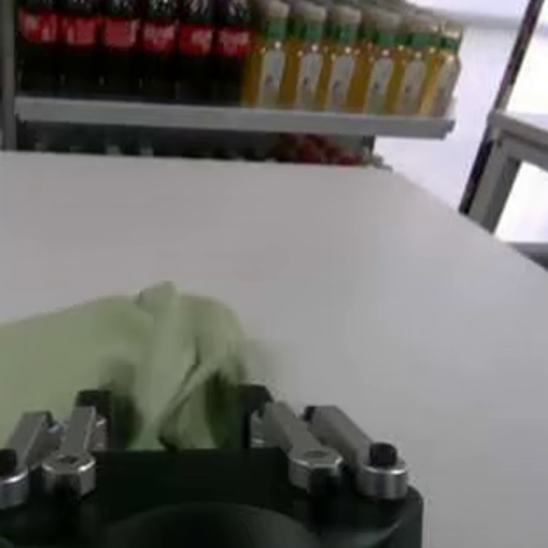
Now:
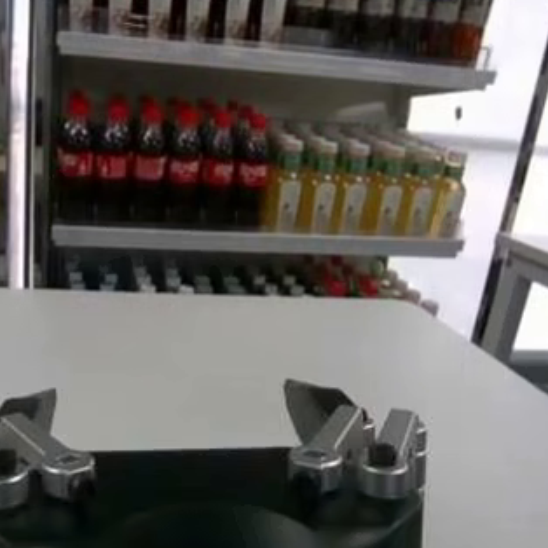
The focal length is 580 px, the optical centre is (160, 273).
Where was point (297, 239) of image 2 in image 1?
[279, 117]
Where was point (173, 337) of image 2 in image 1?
[131, 201]
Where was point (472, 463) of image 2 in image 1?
[445, 327]
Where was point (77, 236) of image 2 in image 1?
[43, 110]
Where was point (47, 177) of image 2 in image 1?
[9, 45]
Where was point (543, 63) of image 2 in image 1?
out of view
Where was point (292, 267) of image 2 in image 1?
[273, 150]
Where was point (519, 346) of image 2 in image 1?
[499, 238]
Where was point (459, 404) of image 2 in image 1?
[437, 269]
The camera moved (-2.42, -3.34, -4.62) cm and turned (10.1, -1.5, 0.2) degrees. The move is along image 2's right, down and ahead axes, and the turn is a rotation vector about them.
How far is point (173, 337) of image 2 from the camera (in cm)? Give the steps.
In image 1: (131, 201)
Lens distortion: small
With the camera's turn undone = (131, 201) rotated by (-10.1, 1.5, -0.2) degrees = (146, 304)
Disparity in y = 304 − 337 = -33 px
Pixels from centre = 304 − 273 = 31 px
Depth = (focal length × move down − pixels from centre × move ahead) ÷ disparity = (580 × (-3.34) − 31 × (-4.62)) ÷ (-33) = (-1937.2 − (-143.22)) ÷ (-33) = -1793.98 ÷ (-33) = 54.4 cm
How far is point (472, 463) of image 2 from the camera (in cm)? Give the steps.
In image 1: (445, 327)
Lens distortion: small
With the camera's turn undone = (445, 327) rotated by (-10.1, 1.5, -0.2) degrees = (474, 433)
Disparity in y = 433 − 463 = -30 px
Pixels from centre = 433 − 273 = 160 px
Depth = (focal length × move down − pixels from centre × move ahead) ÷ disparity = (580 × (-3.34) − 160 × (-4.62)) ÷ (-30) = (-1937.2 − (-739.2)) ÷ (-30) = -1198 ÷ (-30) = 39.9 cm
